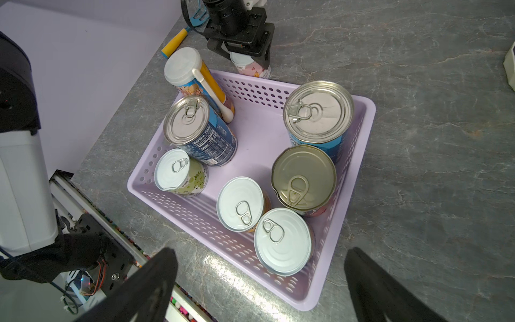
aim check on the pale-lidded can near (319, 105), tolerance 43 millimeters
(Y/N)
N.
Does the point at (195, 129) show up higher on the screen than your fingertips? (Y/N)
Y.
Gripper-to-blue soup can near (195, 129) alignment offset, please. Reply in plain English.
Jog 97 millimeters left and 1 millimeter up.
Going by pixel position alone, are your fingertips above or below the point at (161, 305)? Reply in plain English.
The fingertips appear above the point at (161, 305) in the camera image.
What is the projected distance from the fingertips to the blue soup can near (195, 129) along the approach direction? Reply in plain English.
Estimated 200 millimeters.
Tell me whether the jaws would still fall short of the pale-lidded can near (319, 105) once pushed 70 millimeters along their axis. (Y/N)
Y.
